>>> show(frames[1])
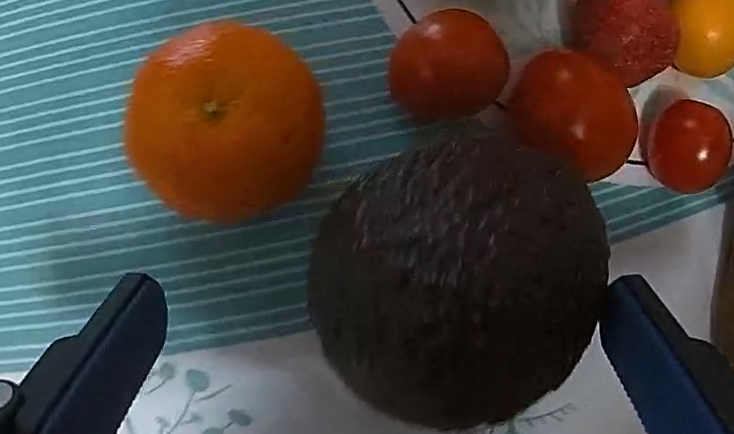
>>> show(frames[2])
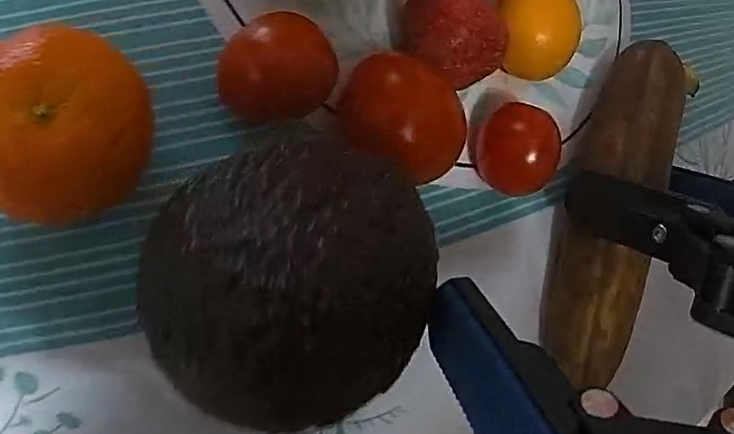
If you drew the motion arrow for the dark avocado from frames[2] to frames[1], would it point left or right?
Right
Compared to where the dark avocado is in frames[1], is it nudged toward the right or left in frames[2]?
Left
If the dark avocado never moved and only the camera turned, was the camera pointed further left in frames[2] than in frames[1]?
No
